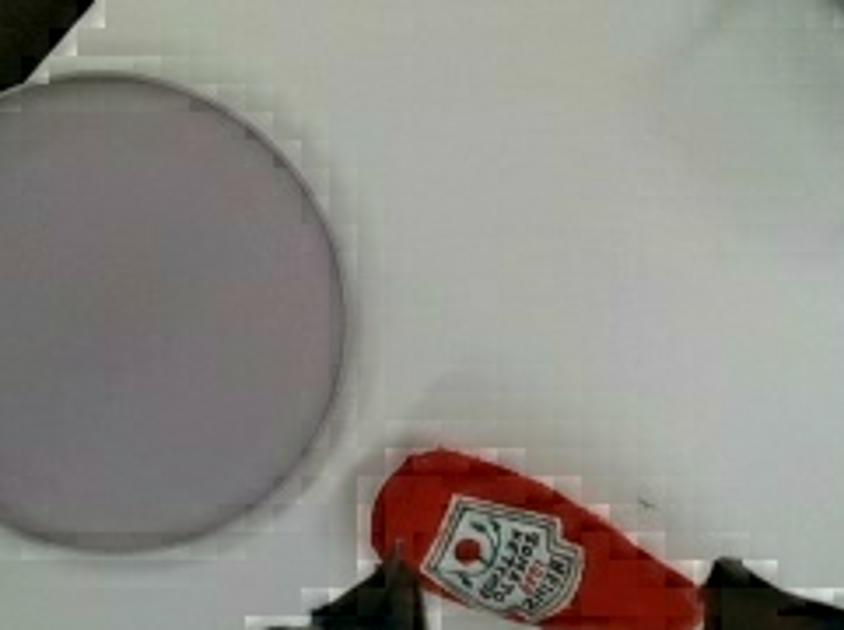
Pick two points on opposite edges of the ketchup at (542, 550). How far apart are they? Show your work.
Physical size ≈ 7.0 cm
Edges: (516, 621), (564, 493)
Size in pixels = √((564 − 516)² + (621 − 493)²) = 137 px
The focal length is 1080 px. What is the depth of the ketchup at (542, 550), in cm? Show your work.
Distance = focal length × physical size ÷ size in pixels = 1080 × 7.0 ÷ 137 = 55.2 cm
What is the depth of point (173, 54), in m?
0.572
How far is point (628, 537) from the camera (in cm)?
58.5
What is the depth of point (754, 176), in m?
0.595
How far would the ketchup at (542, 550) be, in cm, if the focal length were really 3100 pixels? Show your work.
Distance = focal length × physical size ÷ size in pixels = 3100 × 7.0 ÷ 137 = 158.4 cm
